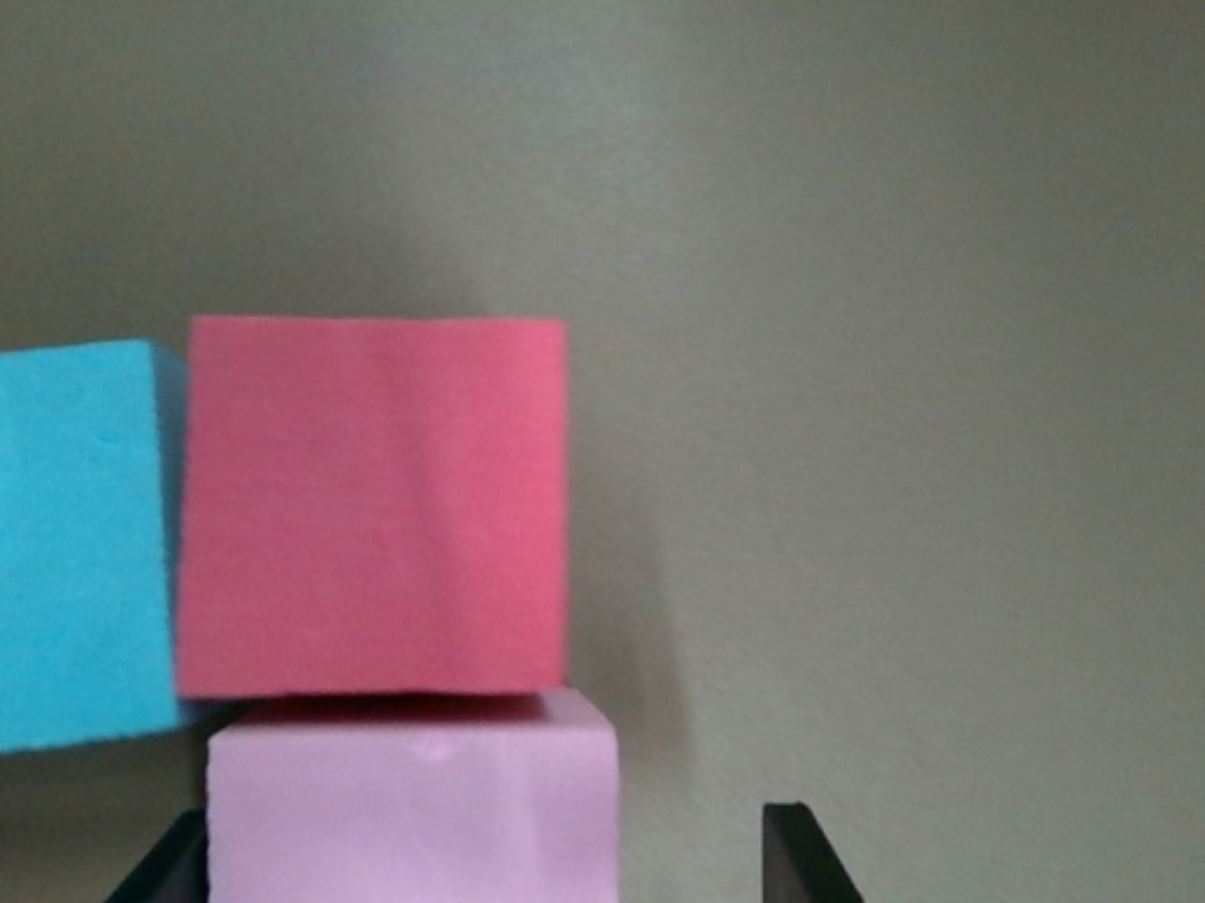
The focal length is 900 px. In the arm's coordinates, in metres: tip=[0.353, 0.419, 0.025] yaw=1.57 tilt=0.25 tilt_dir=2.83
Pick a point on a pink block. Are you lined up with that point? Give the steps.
Pink block: at (410, 864)
Where the gripper would land: (500, 822)
Error right in the image ≈ -0.013 m
Error up in the image ≈ 0.003 m
Image right, in the arm's axes = (cos(yaw), sin(yaw)) = (cos(1.57), sin(1.57)) = (0.001, 1.000)
Image up, in the arm's axes = (-sin(yaw), cos(yaw)) = (-1.000, 0.001)
Move = error right × image right + error up × image up = -0.013 × (0.001, 1.000) + 0.003 × (-1.000, 0.001) = (-0.003, -0.013) m
Goal = tip + move = (0.353, 0.419) + (-0.003, -0.013) = (0.350, 0.406) m
Distance to move = √((-0.003)² + (-0.013)²) = 0.013 m
Lined up (within 0.02 m)? 0.013 < 0.02, so yes
